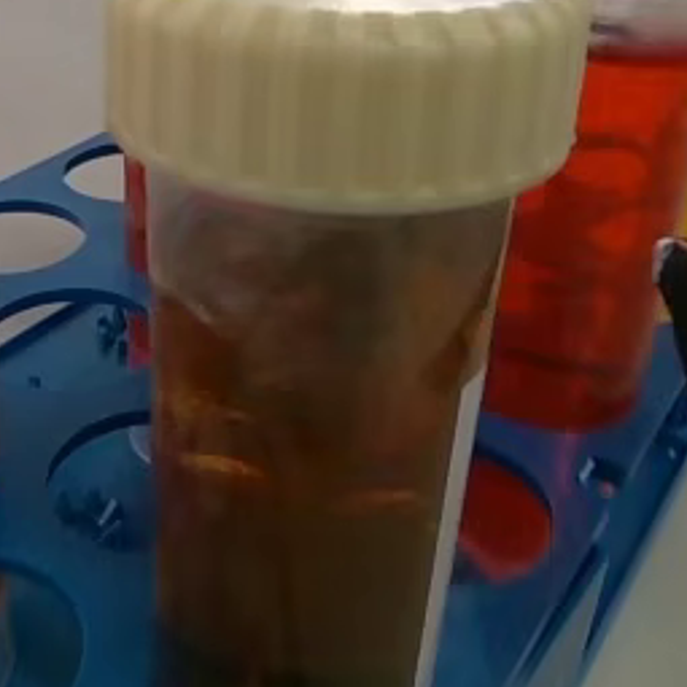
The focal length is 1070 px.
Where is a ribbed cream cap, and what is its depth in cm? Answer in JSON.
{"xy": [303, 63], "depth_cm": 7.4}
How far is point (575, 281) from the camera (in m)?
0.149
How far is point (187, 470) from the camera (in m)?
0.099
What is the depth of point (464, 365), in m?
0.094
